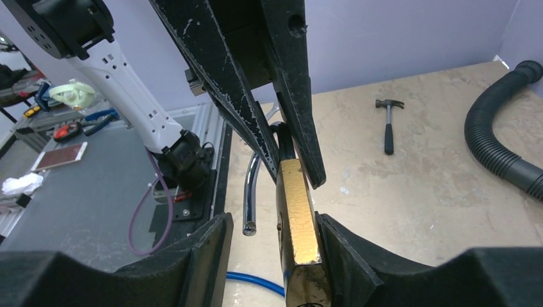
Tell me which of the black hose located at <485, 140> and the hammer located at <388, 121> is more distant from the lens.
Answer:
The hammer
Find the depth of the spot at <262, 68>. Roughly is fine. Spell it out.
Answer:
Seventeen centimetres
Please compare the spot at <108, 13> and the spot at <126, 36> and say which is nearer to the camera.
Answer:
The spot at <108, 13>
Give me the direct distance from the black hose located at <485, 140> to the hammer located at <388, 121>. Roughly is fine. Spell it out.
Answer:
Nineteen centimetres
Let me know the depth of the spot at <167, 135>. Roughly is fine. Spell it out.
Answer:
Fifty-one centimetres
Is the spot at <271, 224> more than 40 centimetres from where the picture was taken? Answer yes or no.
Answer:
Yes
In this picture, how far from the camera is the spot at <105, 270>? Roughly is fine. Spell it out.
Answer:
Fifty-four centimetres
